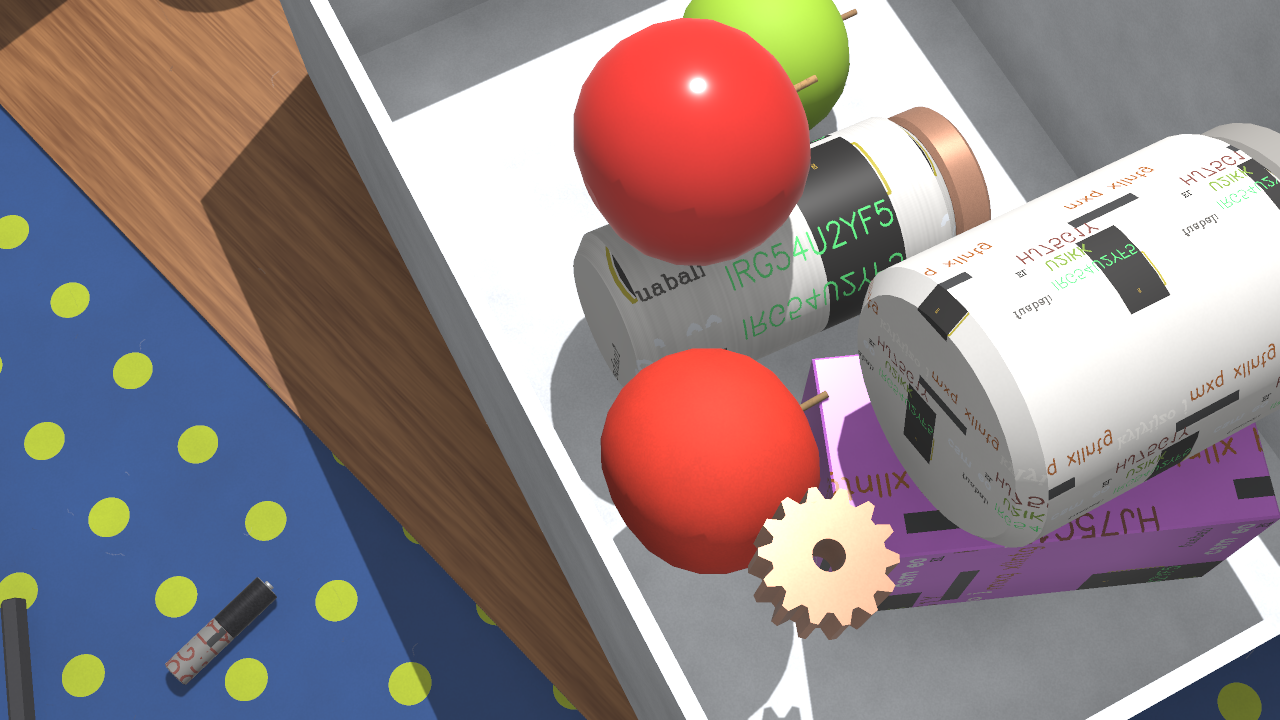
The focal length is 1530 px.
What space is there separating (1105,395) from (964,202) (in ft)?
0.53

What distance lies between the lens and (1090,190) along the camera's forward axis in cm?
43.7

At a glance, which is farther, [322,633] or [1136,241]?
[322,633]

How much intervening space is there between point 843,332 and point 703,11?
133 mm

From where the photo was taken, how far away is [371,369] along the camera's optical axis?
59.1cm

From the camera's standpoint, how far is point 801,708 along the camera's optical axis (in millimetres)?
538

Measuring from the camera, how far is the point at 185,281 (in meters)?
0.61

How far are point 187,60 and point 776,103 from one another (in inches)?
11.63

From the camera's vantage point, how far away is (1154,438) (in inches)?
16.39

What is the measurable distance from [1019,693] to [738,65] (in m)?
0.24

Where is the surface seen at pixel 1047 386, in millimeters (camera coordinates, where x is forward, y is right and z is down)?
(399, 106, 7)

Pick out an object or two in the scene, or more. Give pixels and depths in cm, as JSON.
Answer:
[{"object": "gear", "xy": [830, 541], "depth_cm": 44.9}]

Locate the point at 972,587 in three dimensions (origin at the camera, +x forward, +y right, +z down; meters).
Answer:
(0.530, 0.115, 0.079)

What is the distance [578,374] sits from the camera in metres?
0.59

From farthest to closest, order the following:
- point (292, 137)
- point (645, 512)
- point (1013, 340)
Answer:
point (292, 137)
point (645, 512)
point (1013, 340)

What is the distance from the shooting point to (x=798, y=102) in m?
0.48

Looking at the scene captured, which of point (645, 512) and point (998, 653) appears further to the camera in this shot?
point (998, 653)

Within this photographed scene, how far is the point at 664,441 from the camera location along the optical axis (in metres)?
0.46
